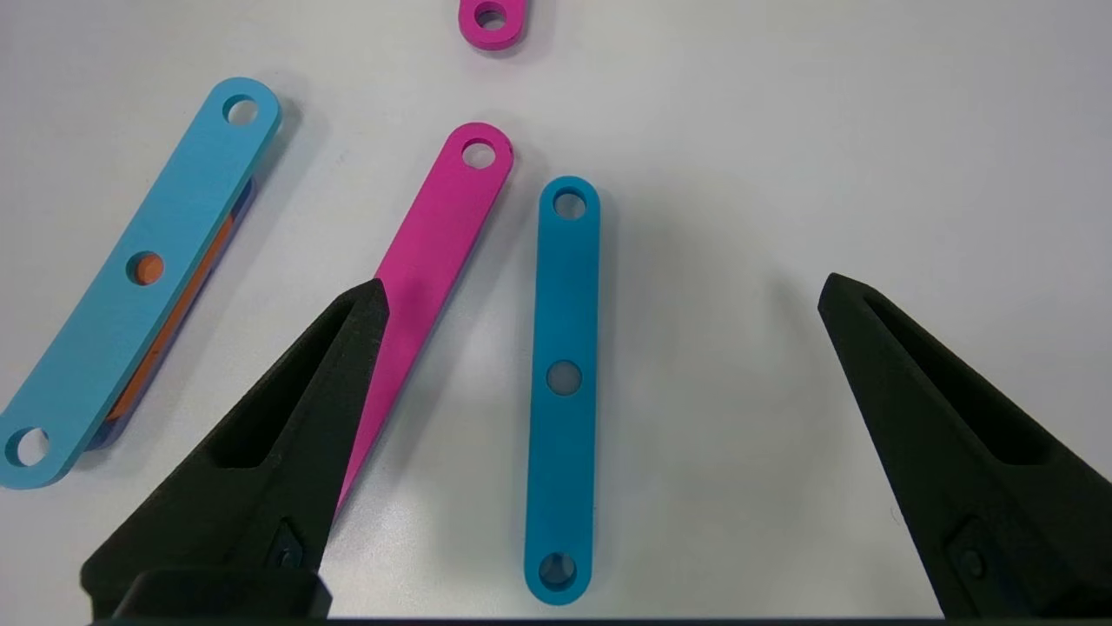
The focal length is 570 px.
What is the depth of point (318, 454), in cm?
9.1
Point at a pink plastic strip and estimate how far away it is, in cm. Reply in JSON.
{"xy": [488, 40], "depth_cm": 17.0}
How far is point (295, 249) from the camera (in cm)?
16.5
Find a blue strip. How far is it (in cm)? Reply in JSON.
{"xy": [565, 327], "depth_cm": 16.0}
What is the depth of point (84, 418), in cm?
14.0
